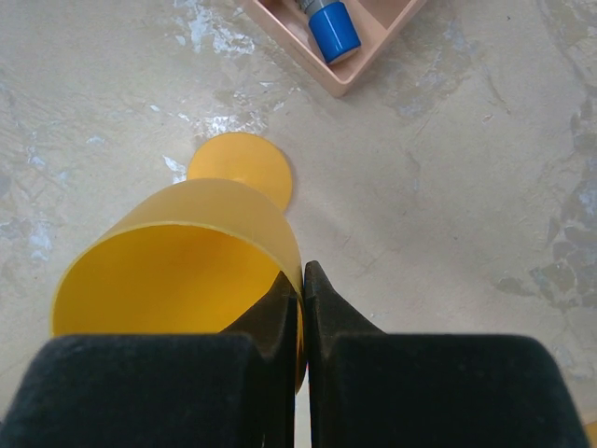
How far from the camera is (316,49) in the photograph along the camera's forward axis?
265 mm

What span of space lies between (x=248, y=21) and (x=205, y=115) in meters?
0.074

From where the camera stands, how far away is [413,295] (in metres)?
0.296

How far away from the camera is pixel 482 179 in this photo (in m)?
0.285

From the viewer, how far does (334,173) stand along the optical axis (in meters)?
0.282

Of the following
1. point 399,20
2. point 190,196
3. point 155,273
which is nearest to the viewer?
point 190,196

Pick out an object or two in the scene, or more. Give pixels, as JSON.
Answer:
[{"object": "yellow wine glass", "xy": [178, 243]}]

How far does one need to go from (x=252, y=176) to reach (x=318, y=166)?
52mm

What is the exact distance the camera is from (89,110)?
0.272 metres

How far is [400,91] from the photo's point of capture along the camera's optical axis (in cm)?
27.4

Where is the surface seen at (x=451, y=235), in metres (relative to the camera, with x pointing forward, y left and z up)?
(0.290, -0.116, -0.005)

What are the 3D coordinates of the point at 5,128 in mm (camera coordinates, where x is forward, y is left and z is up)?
(273, 226, 76)

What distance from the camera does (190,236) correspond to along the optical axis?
168 mm

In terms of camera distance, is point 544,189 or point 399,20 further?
point 544,189

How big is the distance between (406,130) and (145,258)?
0.692 ft

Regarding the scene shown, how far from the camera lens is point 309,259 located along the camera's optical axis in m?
0.290

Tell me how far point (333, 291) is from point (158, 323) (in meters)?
0.083

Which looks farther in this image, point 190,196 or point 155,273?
point 155,273
